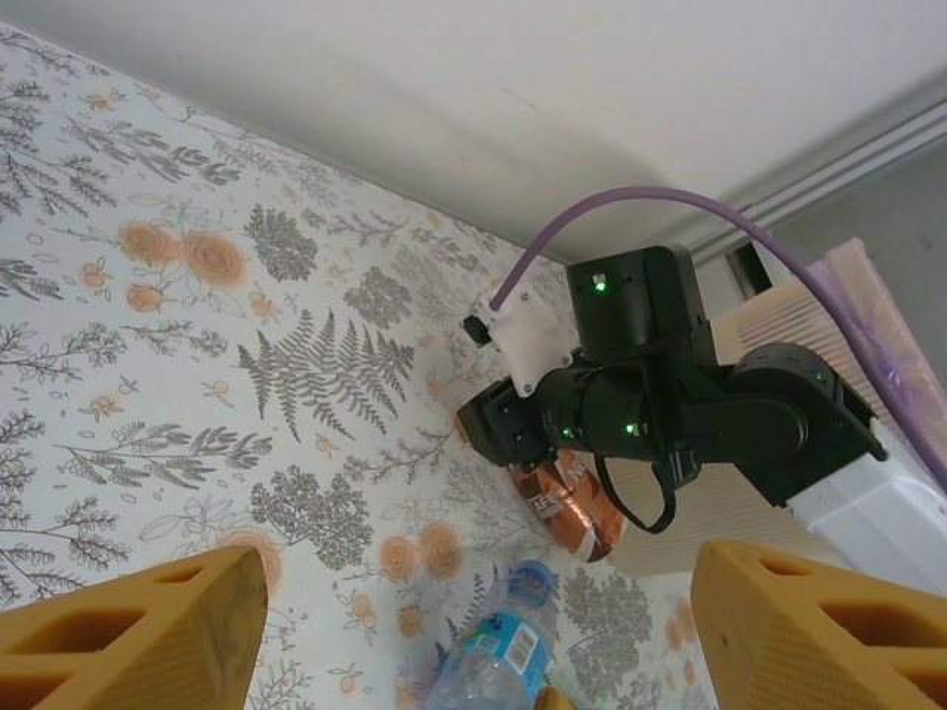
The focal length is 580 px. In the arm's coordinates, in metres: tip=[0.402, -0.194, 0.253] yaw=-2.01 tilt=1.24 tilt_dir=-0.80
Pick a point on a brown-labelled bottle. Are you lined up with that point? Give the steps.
Brown-labelled bottle: at (570, 502)
Going straight down, the gripper lands at: (48, 703)
Offset right in the picture ≈ 0.290 m
Offset up in the picture ≈ 0.153 m
Picture right, in the arm's axes = (cos(yaw), sin(yaw)) = (cos(-2.01), sin(-2.01)) = (-0.425, -0.905)
Picture up, in the arm's axes = (-sin(yaw), cos(yaw)) = (0.905, -0.425)
Move = offset right × picture right + offset up × picture up = 0.290 × (-0.425, -0.905) + 0.153 × (0.905, -0.425) = (0.015, -0.327) m
New position = tip + move = (0.402, -0.194) + (0.015, -0.327) = (0.417, -0.521) m
Distance to move = √(0.015² + (-0.327)²) = 0.327 m
Lined up (within 0.02 m)? 0.327 ≥ 0.02, so no
